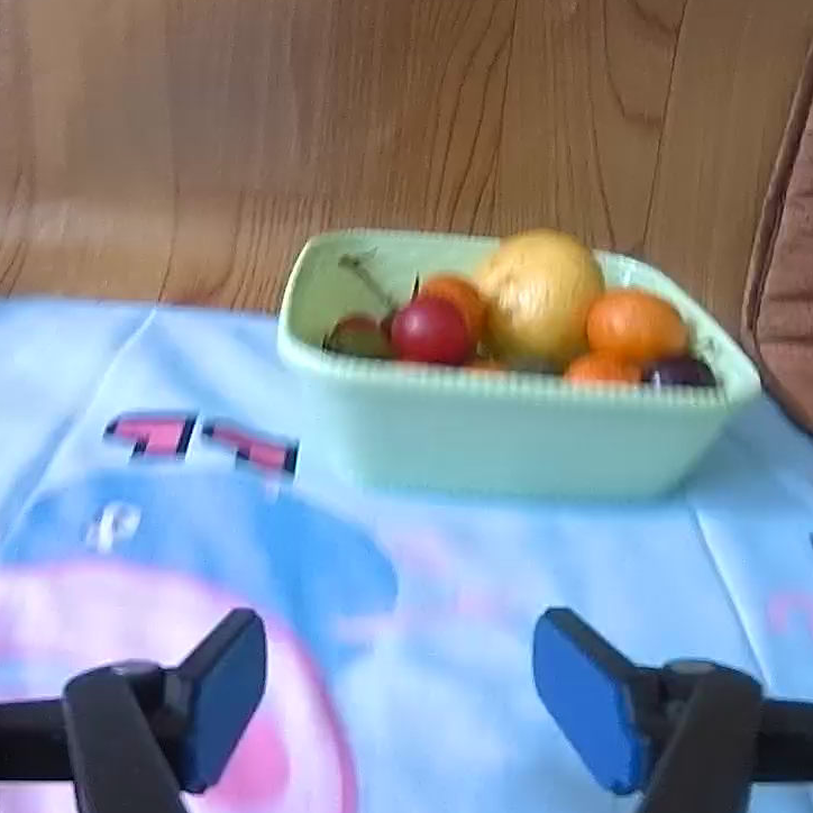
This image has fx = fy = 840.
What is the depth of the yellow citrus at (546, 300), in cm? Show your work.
Actual span ≈ 5.4 cm
Endpoints: (485, 313), (605, 288)
Span in the image = √((605 - 485)² + (313 - 288)²) = 123 px
Depth = focal length · actual span / span in the image = 840 · 5.4 / 123 = 36.9 cm
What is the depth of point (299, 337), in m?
0.306
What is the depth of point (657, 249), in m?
0.459
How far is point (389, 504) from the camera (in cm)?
28.8
